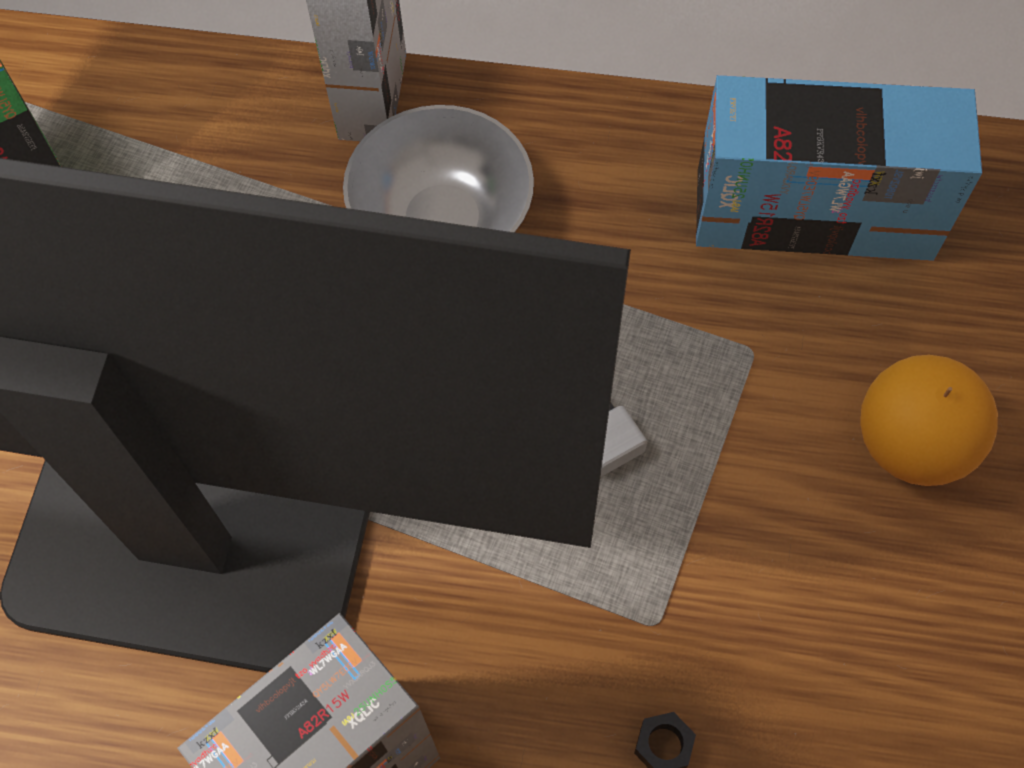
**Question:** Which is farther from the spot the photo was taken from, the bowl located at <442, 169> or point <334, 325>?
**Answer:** The bowl located at <442, 169>

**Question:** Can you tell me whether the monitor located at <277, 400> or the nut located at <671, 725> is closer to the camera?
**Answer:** The monitor

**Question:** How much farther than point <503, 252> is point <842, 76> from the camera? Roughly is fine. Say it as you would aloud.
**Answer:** One thousand three hundred fifty-four millimetres

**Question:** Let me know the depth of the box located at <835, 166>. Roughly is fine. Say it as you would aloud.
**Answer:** Eight hundred thirty-five millimetres

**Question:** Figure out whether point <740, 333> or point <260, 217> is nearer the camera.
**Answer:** Point <260, 217>

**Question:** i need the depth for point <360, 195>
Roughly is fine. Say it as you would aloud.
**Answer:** Nine hundred twenty-five millimetres

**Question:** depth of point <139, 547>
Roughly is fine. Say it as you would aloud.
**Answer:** Eight hundred five millimetres

